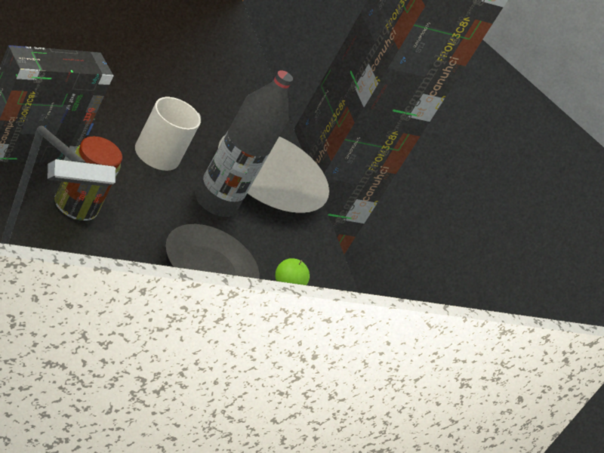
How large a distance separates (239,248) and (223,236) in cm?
3.7

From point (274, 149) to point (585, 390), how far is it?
1.024m

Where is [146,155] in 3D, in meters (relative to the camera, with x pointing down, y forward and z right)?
(-0.135, 2.647, -0.296)

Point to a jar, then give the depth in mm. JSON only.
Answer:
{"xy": [87, 195], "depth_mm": 2403}

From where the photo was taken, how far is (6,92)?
93.24 inches

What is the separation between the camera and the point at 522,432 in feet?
6.856

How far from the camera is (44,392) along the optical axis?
5.669ft

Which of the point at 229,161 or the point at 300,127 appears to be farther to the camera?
the point at 300,127

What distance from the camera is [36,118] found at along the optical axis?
2.427m

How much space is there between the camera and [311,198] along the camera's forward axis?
9.163ft

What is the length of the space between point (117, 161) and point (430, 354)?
756 mm

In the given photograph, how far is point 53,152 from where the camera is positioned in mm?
2508

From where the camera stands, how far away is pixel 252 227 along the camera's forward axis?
2.656m

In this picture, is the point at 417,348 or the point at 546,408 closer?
the point at 417,348

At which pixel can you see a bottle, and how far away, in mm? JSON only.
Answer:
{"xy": [245, 147], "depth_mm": 2538}

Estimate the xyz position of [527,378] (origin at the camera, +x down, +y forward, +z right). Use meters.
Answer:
(0.217, 1.992, 0.322)

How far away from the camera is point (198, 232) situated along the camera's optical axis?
2.547 m

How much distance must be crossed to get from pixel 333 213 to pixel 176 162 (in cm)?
140.6

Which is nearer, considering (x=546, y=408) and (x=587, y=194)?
(x=546, y=408)
